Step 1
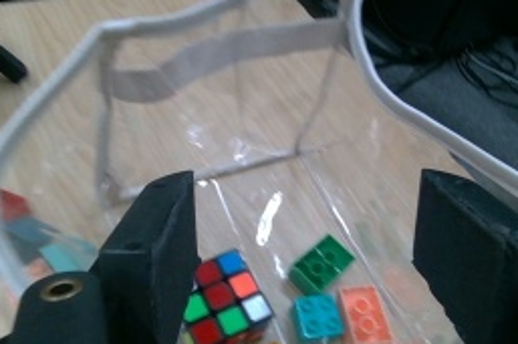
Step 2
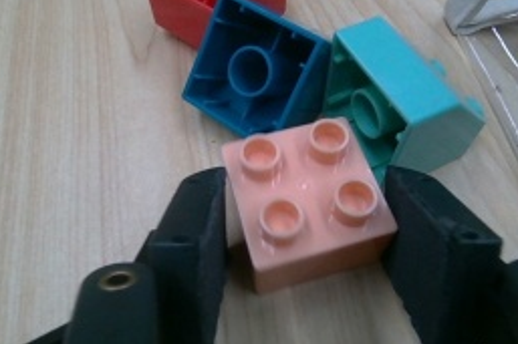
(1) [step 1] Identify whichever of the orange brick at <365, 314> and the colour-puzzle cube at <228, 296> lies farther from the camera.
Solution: orange brick
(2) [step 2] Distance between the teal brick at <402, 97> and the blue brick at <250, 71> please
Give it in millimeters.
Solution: 41
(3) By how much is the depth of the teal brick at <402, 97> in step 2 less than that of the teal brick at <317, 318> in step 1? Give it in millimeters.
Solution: 234
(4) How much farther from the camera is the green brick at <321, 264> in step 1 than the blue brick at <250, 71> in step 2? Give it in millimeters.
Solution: 242
